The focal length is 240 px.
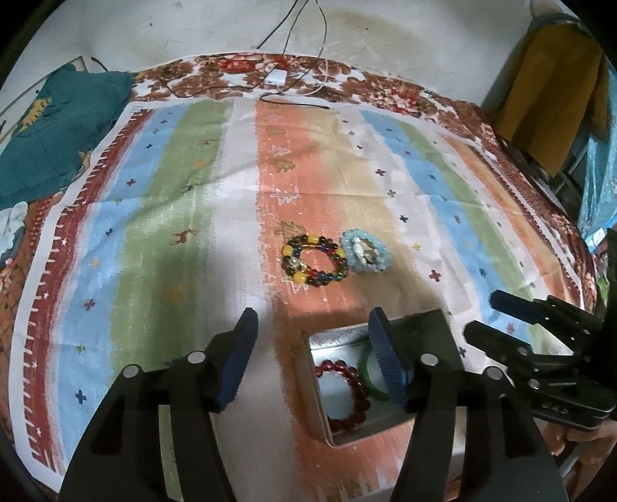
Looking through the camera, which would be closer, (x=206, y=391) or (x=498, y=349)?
(x=206, y=391)

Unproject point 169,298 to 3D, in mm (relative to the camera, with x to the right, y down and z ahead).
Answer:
(-156, 47, 221)

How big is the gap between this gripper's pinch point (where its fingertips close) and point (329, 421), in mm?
136

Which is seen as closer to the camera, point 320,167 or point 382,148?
point 320,167

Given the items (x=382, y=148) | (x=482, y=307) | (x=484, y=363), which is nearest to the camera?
(x=484, y=363)

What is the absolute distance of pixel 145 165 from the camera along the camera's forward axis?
13.06 inches

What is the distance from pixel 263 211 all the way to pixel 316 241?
8.6 cm

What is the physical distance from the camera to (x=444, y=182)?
1.561ft

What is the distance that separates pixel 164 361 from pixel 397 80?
121.0 centimetres

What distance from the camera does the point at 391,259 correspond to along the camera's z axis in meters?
0.317

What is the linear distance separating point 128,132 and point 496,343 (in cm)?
71.9

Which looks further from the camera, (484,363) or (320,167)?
(320,167)

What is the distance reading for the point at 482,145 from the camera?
0.810 m

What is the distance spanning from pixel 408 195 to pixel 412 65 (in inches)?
35.73

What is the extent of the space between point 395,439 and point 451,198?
1.530ft

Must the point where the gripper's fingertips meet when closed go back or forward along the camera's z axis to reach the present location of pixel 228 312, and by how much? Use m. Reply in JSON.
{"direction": "forward", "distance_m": 0.097}

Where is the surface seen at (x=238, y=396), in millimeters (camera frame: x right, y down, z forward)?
(-67, 128, 181)

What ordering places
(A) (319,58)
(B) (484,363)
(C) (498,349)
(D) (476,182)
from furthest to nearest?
(A) (319,58)
(D) (476,182)
(B) (484,363)
(C) (498,349)

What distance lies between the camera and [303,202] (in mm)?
345

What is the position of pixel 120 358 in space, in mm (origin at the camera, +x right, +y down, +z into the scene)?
(-197, 106, 166)

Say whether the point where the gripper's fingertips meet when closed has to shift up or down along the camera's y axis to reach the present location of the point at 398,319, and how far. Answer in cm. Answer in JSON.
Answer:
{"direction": "down", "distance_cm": 2.3}

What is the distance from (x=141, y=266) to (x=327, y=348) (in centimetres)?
23.6

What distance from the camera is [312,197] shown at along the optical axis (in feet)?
1.167

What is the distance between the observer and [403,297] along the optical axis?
285mm

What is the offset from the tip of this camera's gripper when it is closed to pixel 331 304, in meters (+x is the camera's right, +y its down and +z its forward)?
(0.021, 0.020, 0.130)

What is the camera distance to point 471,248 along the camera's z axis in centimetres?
37.5

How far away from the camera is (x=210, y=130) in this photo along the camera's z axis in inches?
16.55
